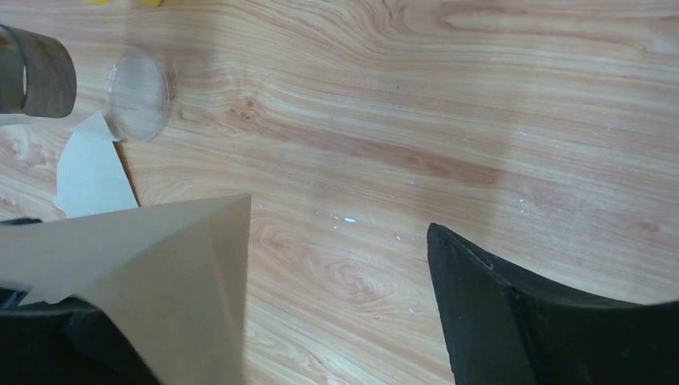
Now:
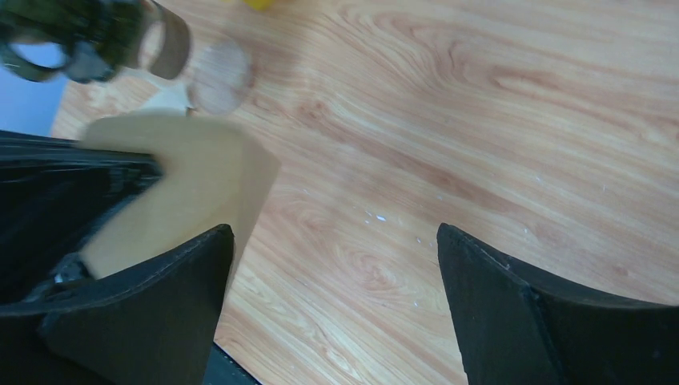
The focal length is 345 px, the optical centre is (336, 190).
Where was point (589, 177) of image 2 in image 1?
[588, 117]
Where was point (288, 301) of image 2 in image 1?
[273, 331]
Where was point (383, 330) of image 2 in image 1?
[382, 347]
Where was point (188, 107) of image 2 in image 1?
[113, 140]
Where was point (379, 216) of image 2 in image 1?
[347, 218]
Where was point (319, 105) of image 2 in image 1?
[250, 102]
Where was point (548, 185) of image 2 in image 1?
[537, 139]
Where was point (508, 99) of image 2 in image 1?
[465, 41]
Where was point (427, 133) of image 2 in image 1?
[378, 107]
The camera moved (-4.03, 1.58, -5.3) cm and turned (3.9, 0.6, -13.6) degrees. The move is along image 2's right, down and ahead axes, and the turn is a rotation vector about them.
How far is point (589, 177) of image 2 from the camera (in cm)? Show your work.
Same point in image 1: (588, 117)
Lens distortion: small
Corrected for the turn = (588, 117) rotated by (-3.9, -0.6, 13.6) degrees = (588, 201)
Shift in y = 201 - 177 = 24 px
Pixels from centre = 201 - 190 = 11 px
Depth = (focal length * move down - pixels from centre * move ahead) / shift = (345 * 1.58 - 11 * (-5.3)) / 24 = (545.1 - (-58.3)) / 24 = 603.4 / 24 = 25.1 cm
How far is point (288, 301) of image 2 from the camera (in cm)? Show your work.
Same point in image 1: (273, 331)
Lens distortion: small
Corrected for the turn = (273, 331) rotated by (-3.9, -0.6, 13.6) degrees = (232, 339)
Shift in x = 232 - 288 = -56 px
Pixels from centre = 232 - 336 = -104 px
Depth = (focal length * move right - pixels from centre * move ahead) / shift = (345 * (-4.03) - (-104) * (-5.3)) / (-56) = (-1390.35 - 551.2) / (-56) = -1941.55 / (-56) = 34.7 cm
